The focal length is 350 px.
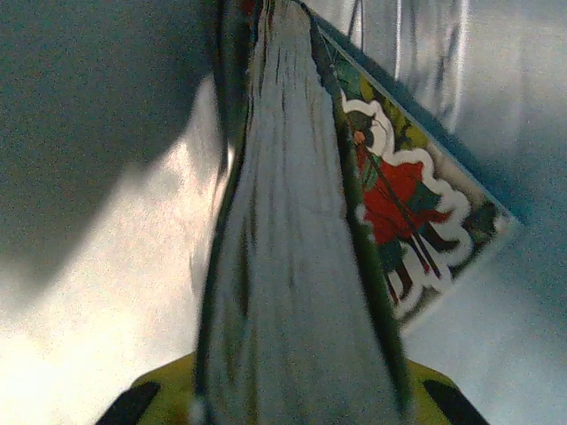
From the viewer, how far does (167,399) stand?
58 mm

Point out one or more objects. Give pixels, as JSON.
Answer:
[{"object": "book", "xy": [283, 249]}]

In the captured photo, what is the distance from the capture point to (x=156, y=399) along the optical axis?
58 millimetres

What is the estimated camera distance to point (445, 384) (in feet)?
0.204

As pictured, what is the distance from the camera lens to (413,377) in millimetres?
64

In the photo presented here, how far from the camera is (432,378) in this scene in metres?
0.064

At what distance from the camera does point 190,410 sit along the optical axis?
0.191 ft
